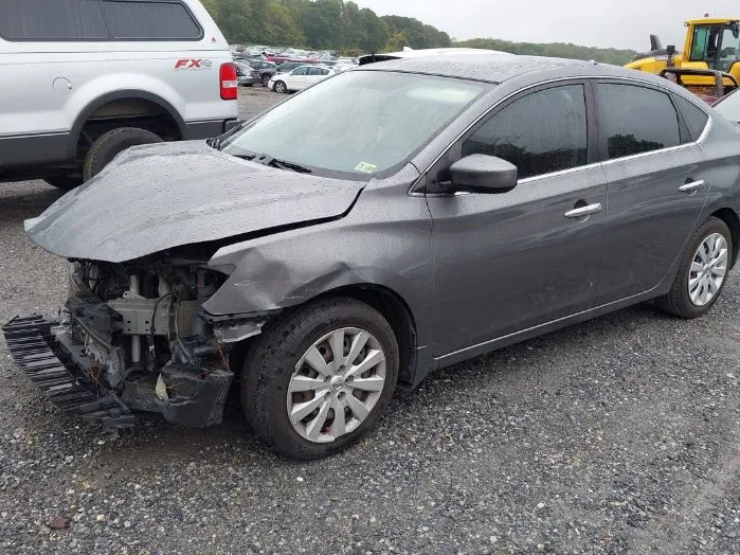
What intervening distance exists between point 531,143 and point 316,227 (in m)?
1.34

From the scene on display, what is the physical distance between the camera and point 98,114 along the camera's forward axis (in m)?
6.93

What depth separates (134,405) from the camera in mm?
2996

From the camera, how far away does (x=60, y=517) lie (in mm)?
2776

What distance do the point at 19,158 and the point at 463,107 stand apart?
15.0ft

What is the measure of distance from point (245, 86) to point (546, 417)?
1491 inches

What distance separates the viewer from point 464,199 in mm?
3427

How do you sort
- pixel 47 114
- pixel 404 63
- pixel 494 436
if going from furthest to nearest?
pixel 47 114
pixel 404 63
pixel 494 436

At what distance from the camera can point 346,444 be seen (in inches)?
129

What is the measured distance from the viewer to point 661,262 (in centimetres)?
449

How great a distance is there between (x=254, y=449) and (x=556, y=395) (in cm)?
162

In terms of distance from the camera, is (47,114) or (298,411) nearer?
(298,411)

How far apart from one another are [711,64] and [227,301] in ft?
62.5

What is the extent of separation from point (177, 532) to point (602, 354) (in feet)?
9.03

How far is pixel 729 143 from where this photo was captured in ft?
15.7

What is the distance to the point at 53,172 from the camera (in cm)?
692

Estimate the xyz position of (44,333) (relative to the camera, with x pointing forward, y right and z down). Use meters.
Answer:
(3.62, -1.57, 0.27)

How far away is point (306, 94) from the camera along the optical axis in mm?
4431

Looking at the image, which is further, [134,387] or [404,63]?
[404,63]

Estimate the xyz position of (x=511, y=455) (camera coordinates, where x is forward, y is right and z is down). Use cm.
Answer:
(332, 64, 80)

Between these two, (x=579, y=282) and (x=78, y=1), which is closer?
(x=579, y=282)

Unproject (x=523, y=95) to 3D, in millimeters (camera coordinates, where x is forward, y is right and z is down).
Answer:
(3704, 772, -913)

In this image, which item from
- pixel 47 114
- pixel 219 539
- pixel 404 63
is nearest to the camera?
pixel 219 539
